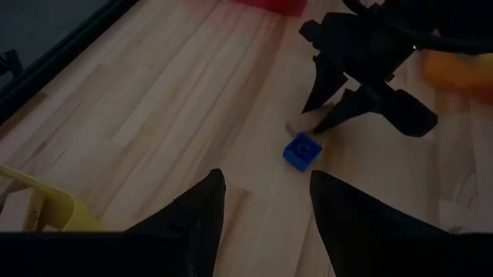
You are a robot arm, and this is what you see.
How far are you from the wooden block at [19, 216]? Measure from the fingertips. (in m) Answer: 0.246 metres
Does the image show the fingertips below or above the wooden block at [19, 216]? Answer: above
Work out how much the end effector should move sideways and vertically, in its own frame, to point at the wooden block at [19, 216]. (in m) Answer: left by 0.214 metres and down by 0.083 metres
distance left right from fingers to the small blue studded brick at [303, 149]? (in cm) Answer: right by 5.4 centimetres
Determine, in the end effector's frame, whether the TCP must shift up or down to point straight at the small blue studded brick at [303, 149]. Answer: down
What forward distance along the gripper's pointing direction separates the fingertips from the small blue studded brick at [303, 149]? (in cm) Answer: 17.6 centimetres
